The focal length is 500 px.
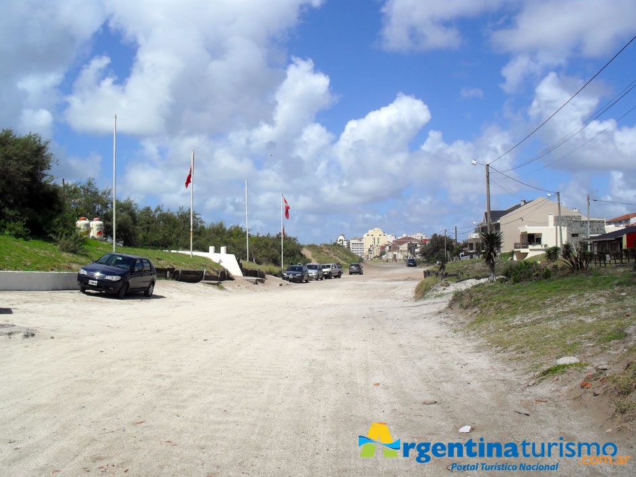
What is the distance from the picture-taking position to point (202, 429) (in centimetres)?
514

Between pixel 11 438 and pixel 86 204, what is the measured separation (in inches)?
1906

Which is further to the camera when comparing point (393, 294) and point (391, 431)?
point (393, 294)

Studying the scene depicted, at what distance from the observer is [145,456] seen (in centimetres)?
448

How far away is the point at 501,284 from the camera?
1641cm

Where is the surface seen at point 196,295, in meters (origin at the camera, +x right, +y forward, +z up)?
(-5.94, 24.44, -2.80)

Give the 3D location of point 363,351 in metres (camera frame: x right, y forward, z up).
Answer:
(0.87, 9.71, -2.19)

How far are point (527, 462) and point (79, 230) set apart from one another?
30.8 meters

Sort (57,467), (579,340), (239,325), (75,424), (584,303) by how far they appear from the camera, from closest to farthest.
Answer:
(57,467) → (75,424) → (579,340) → (584,303) → (239,325)

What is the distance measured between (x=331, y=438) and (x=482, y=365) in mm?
3993

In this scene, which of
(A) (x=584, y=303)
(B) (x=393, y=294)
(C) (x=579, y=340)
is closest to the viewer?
(C) (x=579, y=340)

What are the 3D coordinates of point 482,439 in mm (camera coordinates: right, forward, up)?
(1616, 4941, -1985)

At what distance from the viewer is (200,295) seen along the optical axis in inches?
981

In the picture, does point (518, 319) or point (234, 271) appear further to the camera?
point (234, 271)

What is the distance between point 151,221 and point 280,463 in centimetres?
5693

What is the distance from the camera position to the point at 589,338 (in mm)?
7512

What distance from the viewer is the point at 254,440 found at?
4.90 metres

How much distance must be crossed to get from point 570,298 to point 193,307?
12.7 meters

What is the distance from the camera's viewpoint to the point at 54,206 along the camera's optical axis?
29.8m

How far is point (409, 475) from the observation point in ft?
14.0

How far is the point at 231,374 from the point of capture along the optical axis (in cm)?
746

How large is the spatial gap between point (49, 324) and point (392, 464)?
31.9 ft

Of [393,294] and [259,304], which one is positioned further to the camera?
[393,294]
